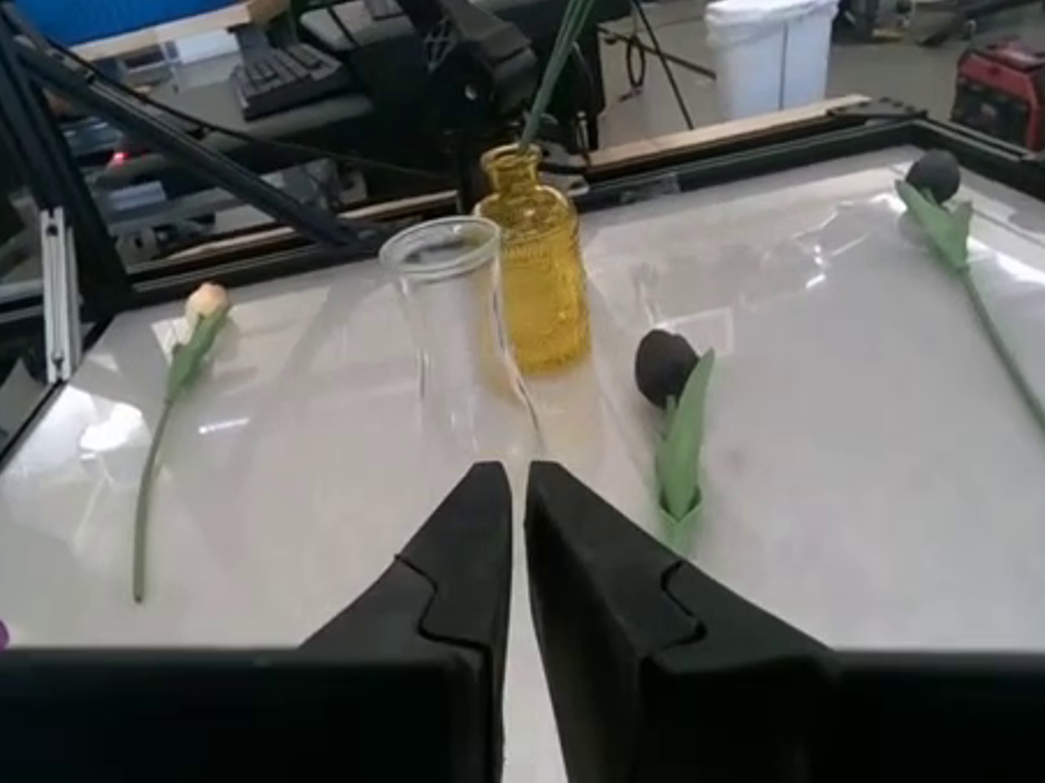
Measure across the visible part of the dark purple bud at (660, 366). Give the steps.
True size ≈ 3.7 cm
Edge pixels: (645, 397), (677, 334)
Size in the image = √((677 − 645)² + (397 − 334)²) = 71 px
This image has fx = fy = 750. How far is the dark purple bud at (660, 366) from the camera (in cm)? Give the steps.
Distance from the camera = focal length × true size / size in the image = 750 × 3.7 / 71 = 39.1 cm
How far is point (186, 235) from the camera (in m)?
0.804
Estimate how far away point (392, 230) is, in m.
0.664
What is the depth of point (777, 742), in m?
0.040
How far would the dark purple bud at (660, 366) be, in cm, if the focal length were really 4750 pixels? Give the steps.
Distance from the camera = focal length × true size / size in the image = 4750 × 3.7 / 71 = 247.5 cm
